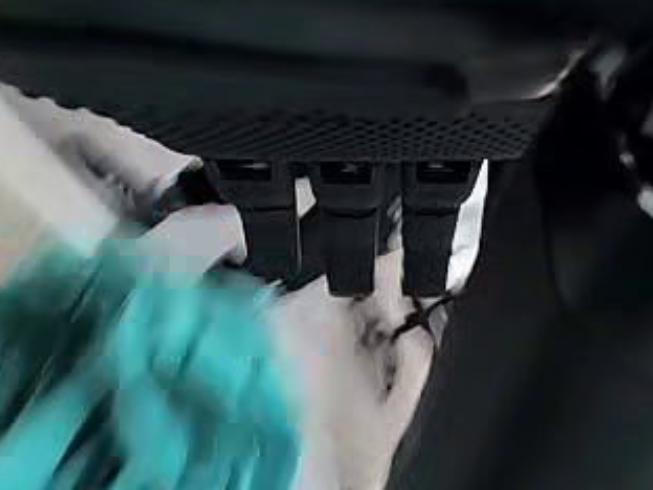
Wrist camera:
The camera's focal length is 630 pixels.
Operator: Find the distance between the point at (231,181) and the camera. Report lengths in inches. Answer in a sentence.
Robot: The z-distance from the camera to the point at (231,181) is 6 in.
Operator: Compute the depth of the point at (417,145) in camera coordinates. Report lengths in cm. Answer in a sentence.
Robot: The point at (417,145) has a depth from the camera of 9 cm.
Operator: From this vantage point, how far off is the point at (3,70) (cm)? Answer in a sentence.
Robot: Along the camera's viewing axis, the point at (3,70) is 7 cm out.
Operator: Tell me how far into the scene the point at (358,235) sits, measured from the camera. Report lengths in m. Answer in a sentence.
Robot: The camera is separated from the point at (358,235) by 0.17 m.
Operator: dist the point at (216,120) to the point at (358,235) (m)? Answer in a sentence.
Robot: The 3D distance between the point at (216,120) and the point at (358,235) comes to 0.09 m.
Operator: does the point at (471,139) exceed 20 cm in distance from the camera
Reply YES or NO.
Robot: NO.
